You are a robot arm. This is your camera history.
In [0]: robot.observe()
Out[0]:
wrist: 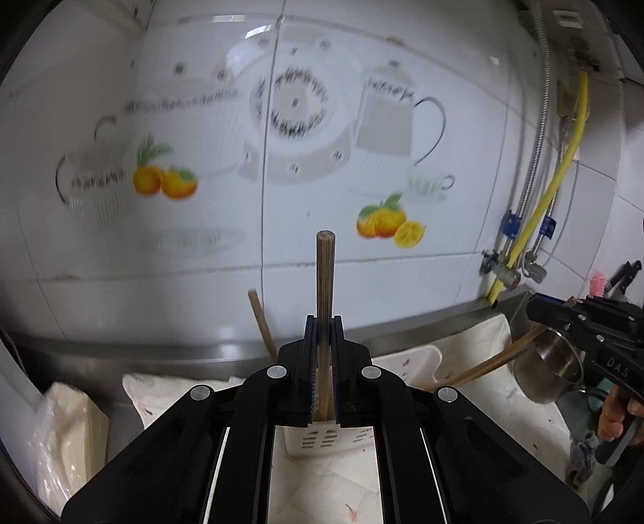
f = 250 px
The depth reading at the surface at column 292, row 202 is twenty-three centimetres.
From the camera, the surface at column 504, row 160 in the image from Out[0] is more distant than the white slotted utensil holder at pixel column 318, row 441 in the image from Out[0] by six centimetres.
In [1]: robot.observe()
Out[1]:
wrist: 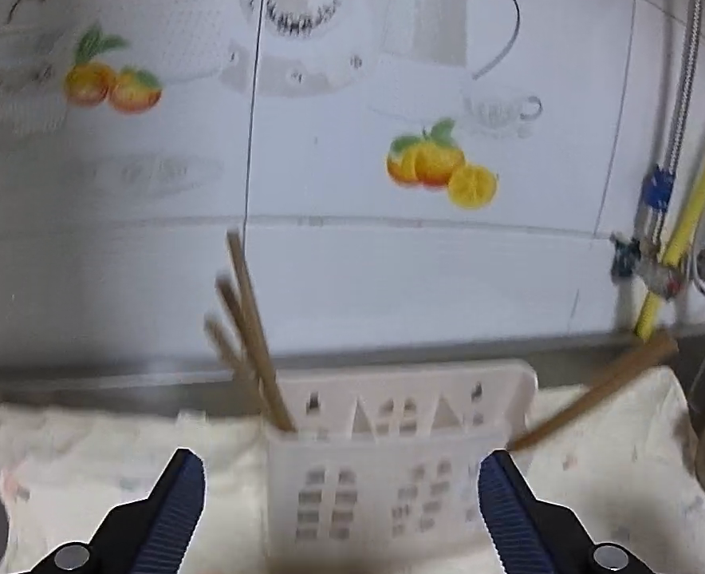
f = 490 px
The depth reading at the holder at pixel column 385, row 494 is twenty-eight centimetres.
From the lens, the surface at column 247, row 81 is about thirty centimetres away.
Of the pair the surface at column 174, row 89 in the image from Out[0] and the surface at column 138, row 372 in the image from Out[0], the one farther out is the surface at column 138, row 372 in the image from Out[0].
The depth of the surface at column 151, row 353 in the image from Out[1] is thirty-five centimetres.
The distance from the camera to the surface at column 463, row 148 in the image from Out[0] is twenty-five centimetres.
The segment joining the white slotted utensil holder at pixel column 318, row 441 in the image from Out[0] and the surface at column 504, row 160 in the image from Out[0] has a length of forty-six centimetres.
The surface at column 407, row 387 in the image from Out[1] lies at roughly thirty-three centimetres from the camera.
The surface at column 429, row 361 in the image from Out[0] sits twenty-eight centimetres from the camera.
